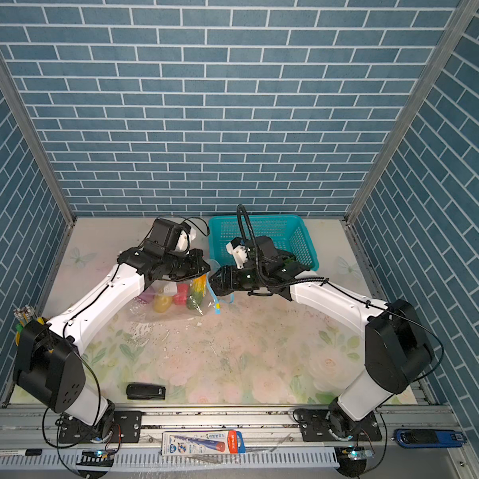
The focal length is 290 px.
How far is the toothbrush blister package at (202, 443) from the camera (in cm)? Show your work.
Physical size ≈ 20.9 cm
Opposite edges: (160, 443), (244, 443)
Size in the image = 244 − 160 = 84 px
Distance = focal length × physical size ÷ size in the image = 290 × 20.9 ÷ 84 = 72.2 cm
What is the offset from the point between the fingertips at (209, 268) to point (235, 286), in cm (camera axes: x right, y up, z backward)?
6.8, -4.5, 3.1
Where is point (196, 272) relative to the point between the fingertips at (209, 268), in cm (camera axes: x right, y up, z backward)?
-3.5, -0.1, 10.5
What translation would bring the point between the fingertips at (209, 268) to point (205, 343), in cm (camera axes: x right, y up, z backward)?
-1.0, -23.5, -8.9
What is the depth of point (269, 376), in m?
0.840
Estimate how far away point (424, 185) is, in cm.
87.3
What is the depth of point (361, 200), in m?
1.190
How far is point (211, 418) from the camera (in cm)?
78.1
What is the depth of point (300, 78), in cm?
84.4
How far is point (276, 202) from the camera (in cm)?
120.9
